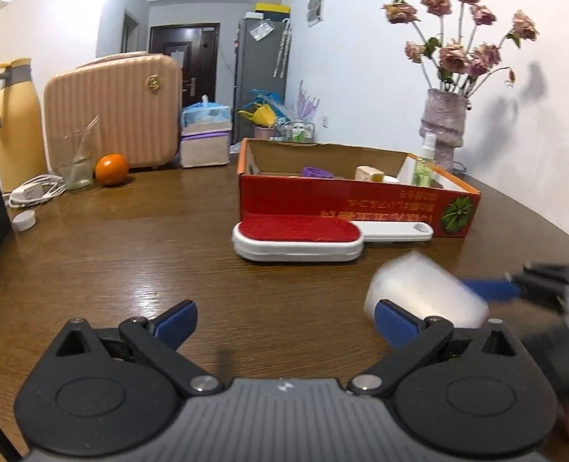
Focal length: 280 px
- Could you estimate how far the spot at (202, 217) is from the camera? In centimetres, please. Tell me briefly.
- Looking through the camera, the spot at (202, 217) is about 34.1cm away.
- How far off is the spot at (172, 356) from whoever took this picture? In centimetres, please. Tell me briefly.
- In camera coordinates, the spot at (172, 356) has a depth of 7.0cm.
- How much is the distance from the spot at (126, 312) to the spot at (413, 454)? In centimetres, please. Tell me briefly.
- As the crow flies, the spot at (126, 312) to the spot at (413, 454) is 21.2cm.
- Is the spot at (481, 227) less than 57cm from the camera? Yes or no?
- Yes.
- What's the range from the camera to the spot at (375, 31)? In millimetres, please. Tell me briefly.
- The camera sees the spot at (375, 31) at a depth of 1160mm.
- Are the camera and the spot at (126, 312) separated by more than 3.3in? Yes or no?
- Yes.
